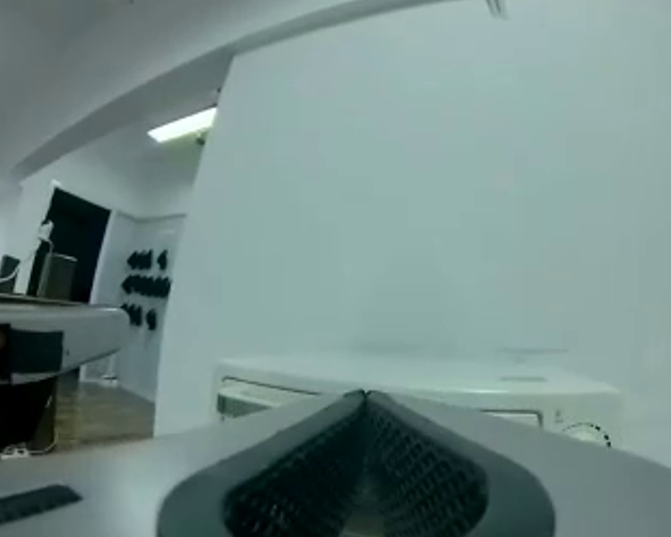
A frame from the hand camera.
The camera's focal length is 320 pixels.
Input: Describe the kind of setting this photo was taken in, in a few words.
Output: A white-walled indoor room
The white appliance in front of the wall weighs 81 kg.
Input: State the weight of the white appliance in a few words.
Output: 81 kg
Input: Can you tell me whether the point at (484,108) or the point located at (542,397) is closer to the camera?
Output: point located at (542,397)
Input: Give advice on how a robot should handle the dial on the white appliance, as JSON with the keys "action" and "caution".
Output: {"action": "grip the dial lightly by its rim and rotate it slowly", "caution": "avoid pushing hard or pulling it off the panel"}
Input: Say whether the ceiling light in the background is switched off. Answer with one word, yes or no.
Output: No
